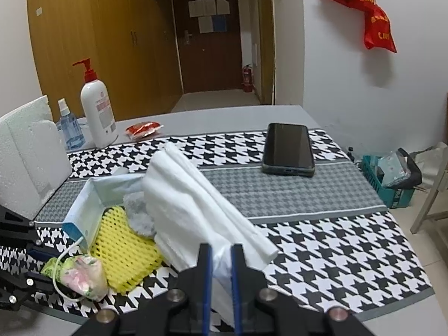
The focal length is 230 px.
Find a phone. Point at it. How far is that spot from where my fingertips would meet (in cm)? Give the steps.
Where the fingertips would meet: pixel (222, 254), depth ≈ 12.9 cm
Phone: pixel (287, 149), depth ≈ 34.3 cm
Ahead = object depth - fingertip depth = 34.3 - 12.9 = 21.4 cm
Right of the fingertips ≈ 10.3 cm
Down from the fingertips ≈ -10.0 cm
Straight-line distance = sqrt(ahead^2 + right^2 + down^2) = sqrt(21.4^2 + 10.3^2 + (-10.0)^2) = 25.8 cm
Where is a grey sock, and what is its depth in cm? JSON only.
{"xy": [139, 220], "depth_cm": 23.0}
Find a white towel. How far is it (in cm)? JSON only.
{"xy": [189, 212], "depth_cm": 13.8}
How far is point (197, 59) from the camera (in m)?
3.327
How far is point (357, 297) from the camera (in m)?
0.159
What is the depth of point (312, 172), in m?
0.298
